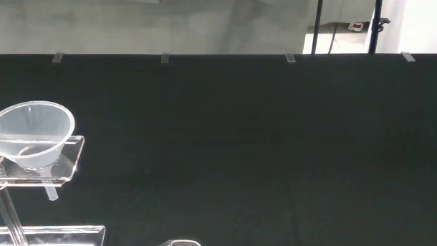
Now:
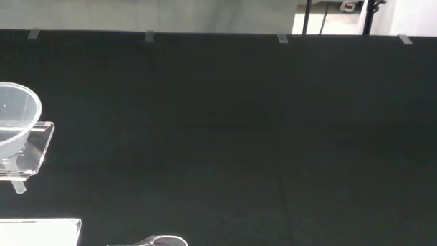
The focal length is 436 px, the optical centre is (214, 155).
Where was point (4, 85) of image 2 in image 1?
[42, 103]
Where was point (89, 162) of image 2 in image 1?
[111, 174]
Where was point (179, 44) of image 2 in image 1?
[192, 65]
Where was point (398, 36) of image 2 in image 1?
[402, 54]
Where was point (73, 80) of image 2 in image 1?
[95, 100]
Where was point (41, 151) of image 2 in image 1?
[72, 162]
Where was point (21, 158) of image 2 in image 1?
[55, 168]
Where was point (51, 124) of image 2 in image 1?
[82, 137]
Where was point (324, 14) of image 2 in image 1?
[332, 34]
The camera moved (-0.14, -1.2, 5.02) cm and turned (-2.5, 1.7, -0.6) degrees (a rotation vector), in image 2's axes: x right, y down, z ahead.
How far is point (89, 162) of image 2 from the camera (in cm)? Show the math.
In image 1: (111, 174)
Lens distortion: small
With the camera's turn undone = (111, 174) rotated by (2.5, -1.7, 0.6) degrees = (97, 154)
Parallax in x = 97 − 89 = 8 px, too small to triangulate
Depth ≈ 66.8 cm
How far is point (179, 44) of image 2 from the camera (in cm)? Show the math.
In image 1: (192, 65)
Lens distortion: small
With the camera's turn undone = (192, 65) rotated by (2.5, -1.7, 0.6) degrees = (180, 44)
Parallax in x = 180 − 179 = 1 px, too small to triangulate
Depth ≈ 95.1 cm
